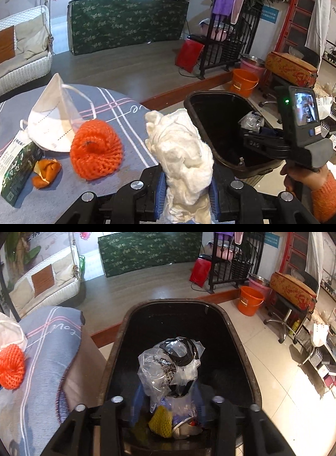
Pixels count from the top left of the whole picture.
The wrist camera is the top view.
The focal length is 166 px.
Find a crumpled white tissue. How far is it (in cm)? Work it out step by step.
Location: (184, 152)
Opposite edges: (164, 172), (213, 160)
Apparent size = √((213 − 164)² + (172 − 160)²) = 50 px
Actual size ≈ 2.9 cm
Depth = focal length × actual size / apparent size = 166 × 2.9 / 50 = 9.6 cm
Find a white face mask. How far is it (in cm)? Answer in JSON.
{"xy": [54, 117], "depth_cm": 21.5}
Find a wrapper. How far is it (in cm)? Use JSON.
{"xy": [251, 118], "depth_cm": 31.8}
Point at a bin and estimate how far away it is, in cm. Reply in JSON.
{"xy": [195, 95], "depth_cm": 47.9}
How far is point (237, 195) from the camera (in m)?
0.07
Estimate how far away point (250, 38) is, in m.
2.01
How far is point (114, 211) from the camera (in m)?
0.05
